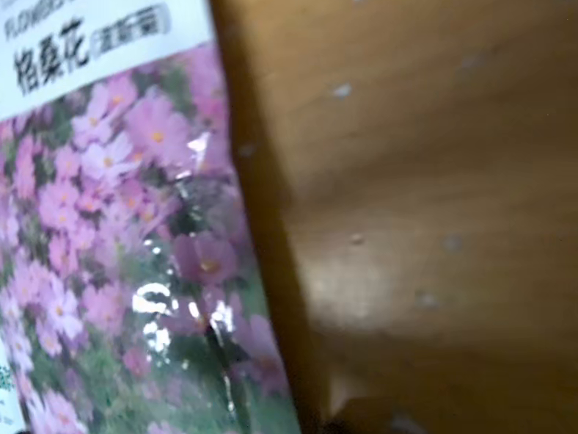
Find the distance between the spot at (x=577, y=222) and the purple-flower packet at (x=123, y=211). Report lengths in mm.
Approximately 76 mm.

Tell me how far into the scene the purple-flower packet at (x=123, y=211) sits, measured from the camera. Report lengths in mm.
About 101 mm.

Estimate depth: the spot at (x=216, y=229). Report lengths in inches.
Close to 3.7 in.

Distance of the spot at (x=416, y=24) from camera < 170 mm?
yep

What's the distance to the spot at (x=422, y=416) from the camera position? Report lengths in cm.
Close to 9.3 cm.

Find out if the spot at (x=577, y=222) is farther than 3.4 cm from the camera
yep

